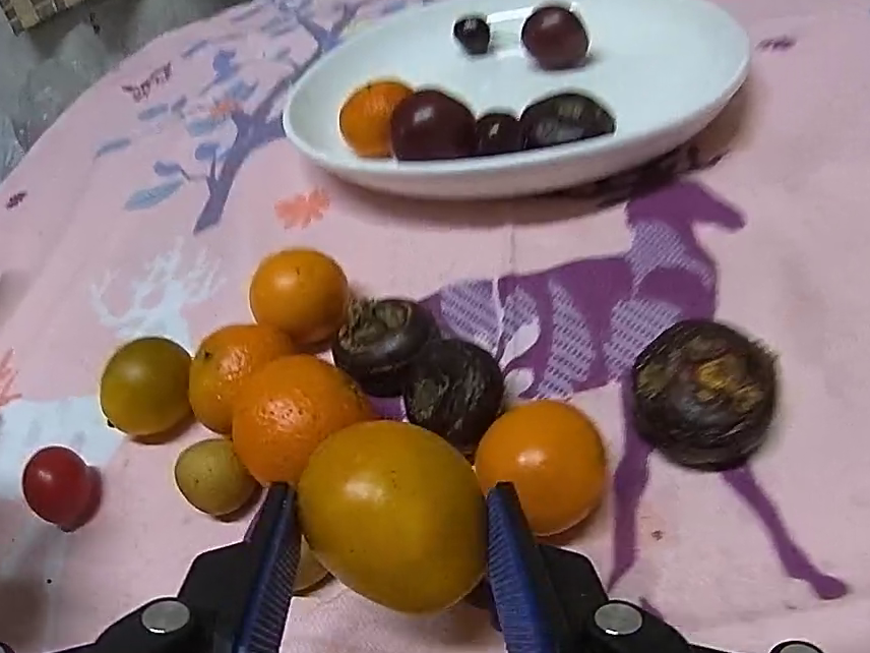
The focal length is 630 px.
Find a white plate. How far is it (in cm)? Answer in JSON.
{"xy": [670, 55], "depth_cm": 30.8}
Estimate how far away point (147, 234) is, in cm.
35.3
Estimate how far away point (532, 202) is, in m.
0.259
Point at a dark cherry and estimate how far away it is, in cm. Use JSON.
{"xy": [562, 119], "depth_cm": 25.5}
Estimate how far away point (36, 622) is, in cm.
18.7
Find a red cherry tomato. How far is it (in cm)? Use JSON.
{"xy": [60, 486], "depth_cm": 20.7}
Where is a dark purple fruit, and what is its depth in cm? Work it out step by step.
Position in the image: (432, 124)
Endpoints: (391, 125), (476, 125)
Size in the image = 476 - 391 = 85 px
Actual size ~ 3.7 cm
Depth = focal length * actual size / size in the image = 630 * 3.7 / 85 = 27.4 cm
